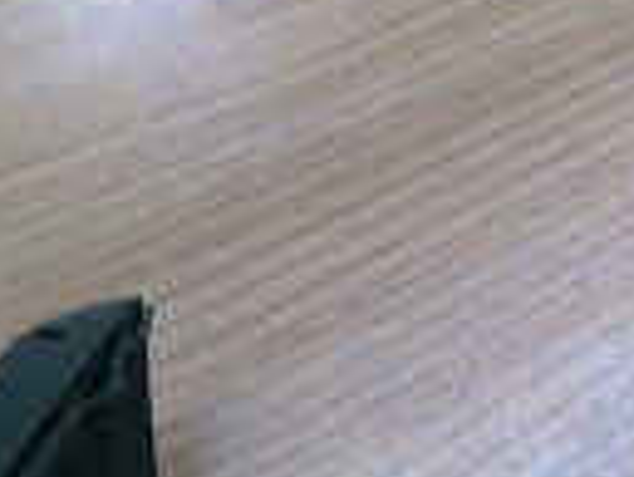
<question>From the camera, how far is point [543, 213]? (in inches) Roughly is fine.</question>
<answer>5 in.</answer>
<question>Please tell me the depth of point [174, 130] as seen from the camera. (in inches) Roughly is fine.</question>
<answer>5 in.</answer>
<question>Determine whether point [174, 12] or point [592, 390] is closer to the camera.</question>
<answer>Point [592, 390].</answer>
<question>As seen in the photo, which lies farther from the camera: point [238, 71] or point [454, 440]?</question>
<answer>Point [238, 71].</answer>
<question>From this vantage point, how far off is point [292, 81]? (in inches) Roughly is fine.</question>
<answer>5 in.</answer>
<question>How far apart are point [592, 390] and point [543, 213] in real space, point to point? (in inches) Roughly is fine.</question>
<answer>1 in.</answer>
